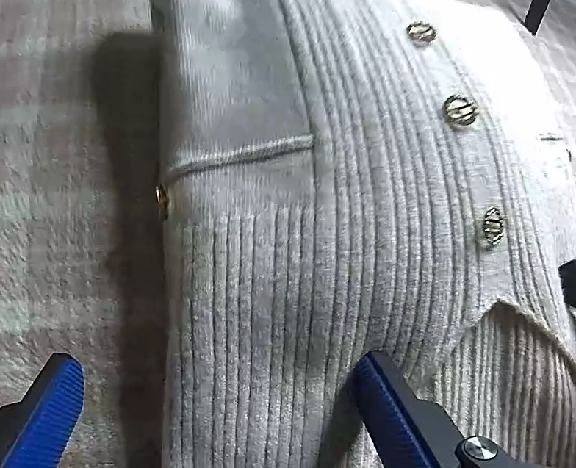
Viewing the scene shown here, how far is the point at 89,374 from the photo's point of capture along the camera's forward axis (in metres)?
0.130

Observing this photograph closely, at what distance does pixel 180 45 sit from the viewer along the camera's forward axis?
144 mm

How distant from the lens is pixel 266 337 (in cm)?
11.8

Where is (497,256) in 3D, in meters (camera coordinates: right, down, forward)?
(0.068, 0.007, 0.135)

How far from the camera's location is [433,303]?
0.128 meters

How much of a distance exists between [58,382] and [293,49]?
0.411 ft

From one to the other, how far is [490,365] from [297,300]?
0.221 feet

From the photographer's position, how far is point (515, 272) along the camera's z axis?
5.32 inches

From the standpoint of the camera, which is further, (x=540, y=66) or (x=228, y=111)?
(x=540, y=66)

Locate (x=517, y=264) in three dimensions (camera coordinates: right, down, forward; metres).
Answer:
(0.076, 0.010, 0.136)

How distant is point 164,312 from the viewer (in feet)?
0.480

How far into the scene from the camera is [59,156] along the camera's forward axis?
6.07 inches

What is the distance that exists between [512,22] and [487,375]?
0.319m

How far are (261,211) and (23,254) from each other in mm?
84

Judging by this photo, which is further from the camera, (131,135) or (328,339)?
(131,135)

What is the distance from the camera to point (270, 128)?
136mm

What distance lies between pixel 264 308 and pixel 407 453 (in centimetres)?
5.4

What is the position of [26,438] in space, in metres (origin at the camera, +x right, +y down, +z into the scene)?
(-0.049, 0.040, 0.071)

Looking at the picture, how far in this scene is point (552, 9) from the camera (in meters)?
0.382

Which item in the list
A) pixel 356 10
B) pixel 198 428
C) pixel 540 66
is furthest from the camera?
pixel 540 66

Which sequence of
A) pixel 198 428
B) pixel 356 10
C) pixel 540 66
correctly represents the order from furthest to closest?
pixel 540 66 → pixel 356 10 → pixel 198 428

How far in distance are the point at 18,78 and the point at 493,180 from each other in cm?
19.0

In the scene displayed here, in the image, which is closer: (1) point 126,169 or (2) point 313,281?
(2) point 313,281
